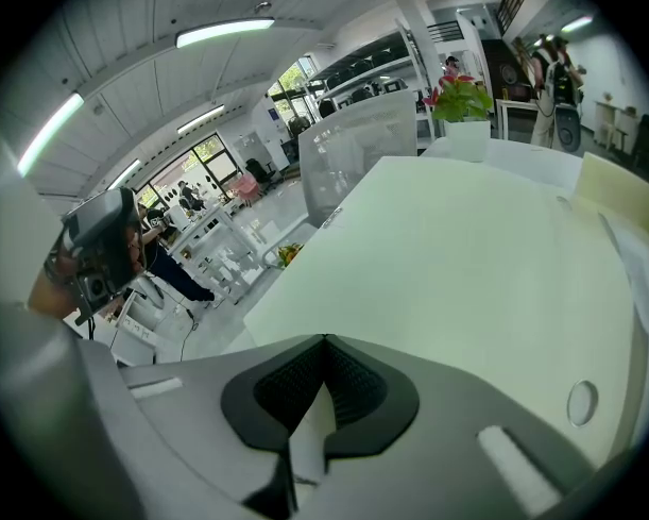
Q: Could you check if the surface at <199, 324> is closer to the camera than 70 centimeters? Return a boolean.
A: false
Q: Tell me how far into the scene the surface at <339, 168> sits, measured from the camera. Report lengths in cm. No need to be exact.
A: about 48 centimeters
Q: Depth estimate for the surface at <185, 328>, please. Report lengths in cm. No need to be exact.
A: about 162 centimeters
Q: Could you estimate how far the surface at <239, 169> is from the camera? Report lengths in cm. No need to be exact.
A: about 474 centimeters
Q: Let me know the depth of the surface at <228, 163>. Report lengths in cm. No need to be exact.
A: about 443 centimeters
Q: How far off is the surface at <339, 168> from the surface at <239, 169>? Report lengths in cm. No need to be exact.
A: about 593 centimeters
